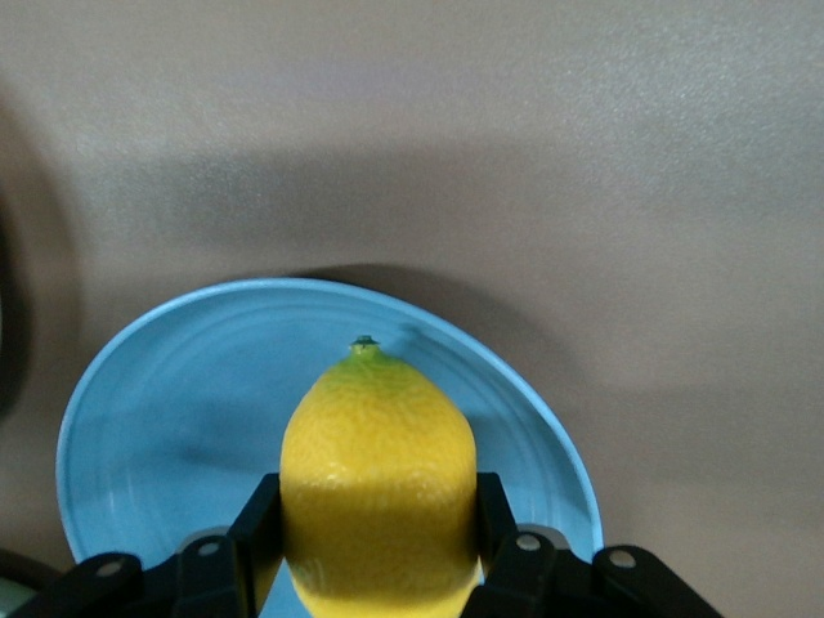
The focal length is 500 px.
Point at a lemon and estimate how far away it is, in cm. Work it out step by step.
Position in the image: (379, 469)
Opposite edges: (281, 480), (475, 476)
Size in pixels = √((475 - 281)² + (480 - 476)²) = 194 px
Physical size ≈ 5.3 cm
Depth = focal length · physical size / size in pixels = 500 · 5.3 / 194 = 13.7 cm
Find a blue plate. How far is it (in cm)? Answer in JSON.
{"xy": [178, 412], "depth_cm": 19.6}
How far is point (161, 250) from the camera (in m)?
0.181
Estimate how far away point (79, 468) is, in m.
0.191
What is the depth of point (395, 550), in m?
0.125
